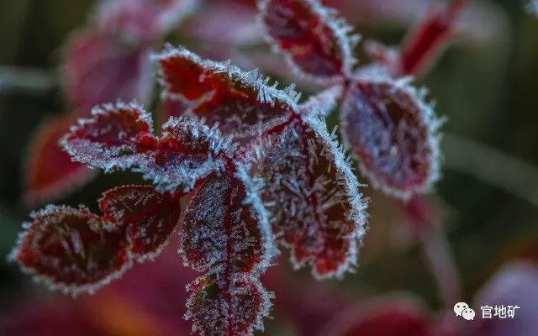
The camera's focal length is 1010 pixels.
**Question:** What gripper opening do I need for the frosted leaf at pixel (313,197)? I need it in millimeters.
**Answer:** About 9 mm

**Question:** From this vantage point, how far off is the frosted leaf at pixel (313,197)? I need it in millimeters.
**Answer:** About 95 mm

